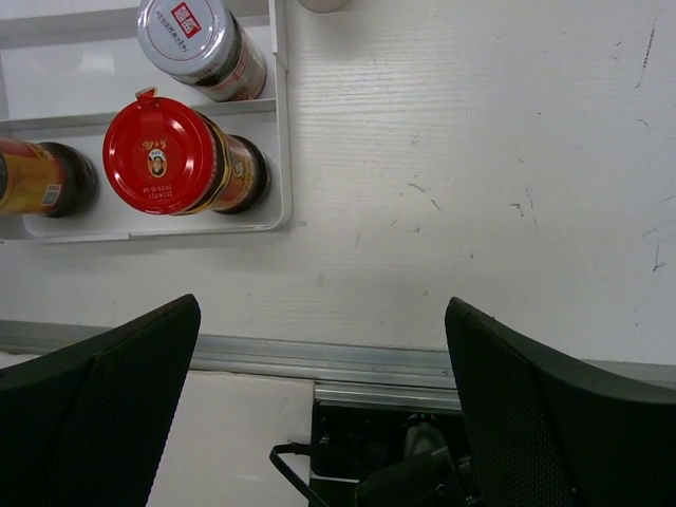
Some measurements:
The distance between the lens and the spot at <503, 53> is 33 cm.
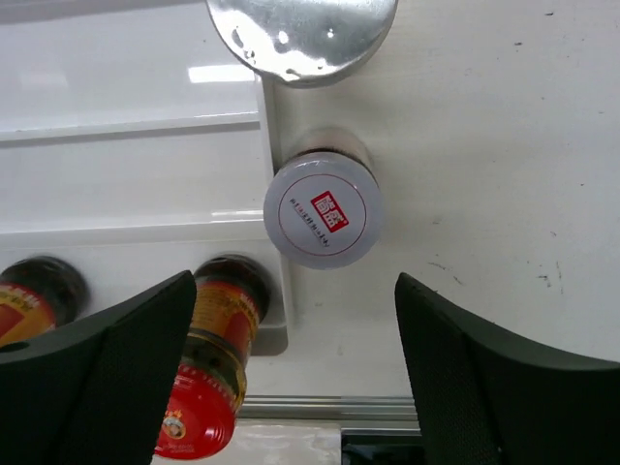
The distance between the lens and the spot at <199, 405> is 19 cm.
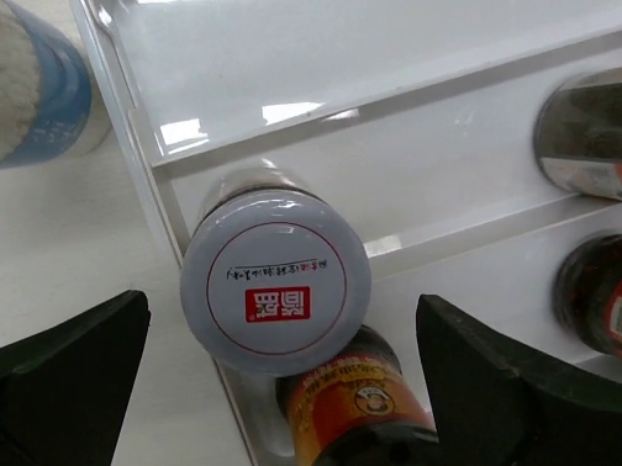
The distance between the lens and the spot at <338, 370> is 20 cm.
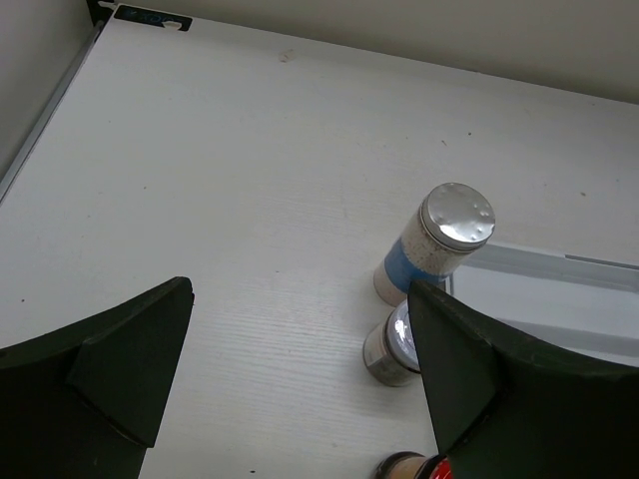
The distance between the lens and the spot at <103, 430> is 9 cm.
